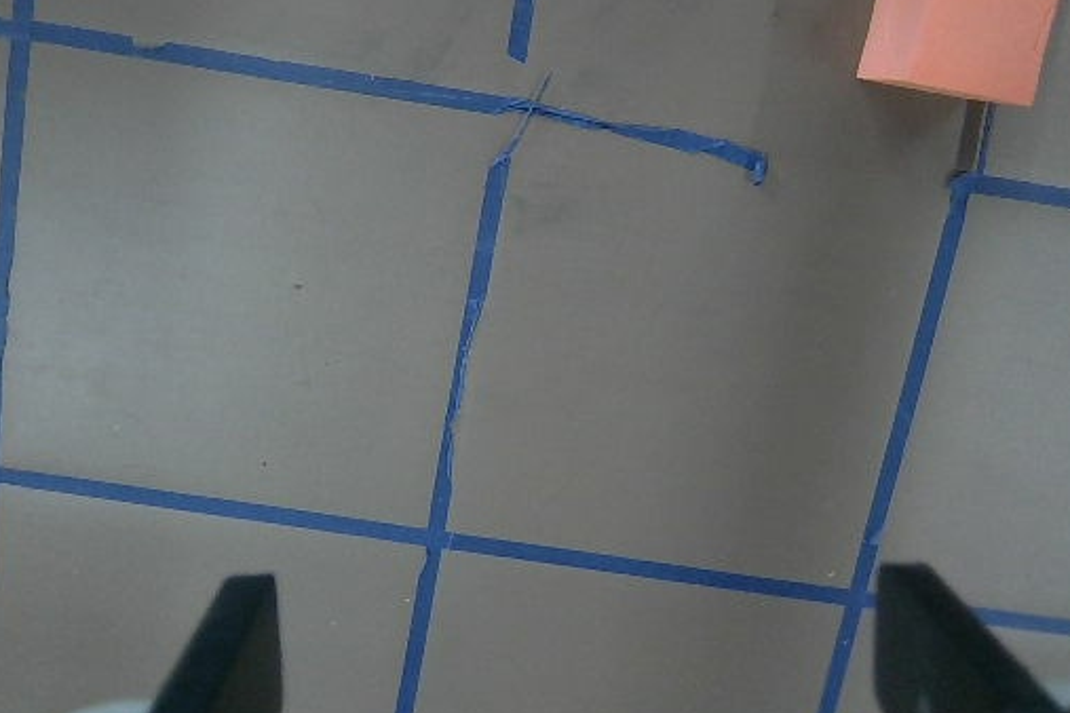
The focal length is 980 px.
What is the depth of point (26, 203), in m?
0.497
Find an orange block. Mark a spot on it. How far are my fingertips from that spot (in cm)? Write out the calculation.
Where the fingertips would meet: pixel (571, 592), depth ≈ 16.0 cm
Orange block: pixel (961, 26), depth ≈ 42.9 cm
Ahead = object depth - fingertip depth = 42.9 - 16.0 = 26.9 cm
Right of the fingertips ≈ 19.2 cm
Down from the fingertips ≈ -15.1 cm
Straight-line distance = √(ahead² + right² + down²) = √(26.9² + 19.2² + (-15.1)²) = 36.3 cm
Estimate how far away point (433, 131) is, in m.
0.493
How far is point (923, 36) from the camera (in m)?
0.430
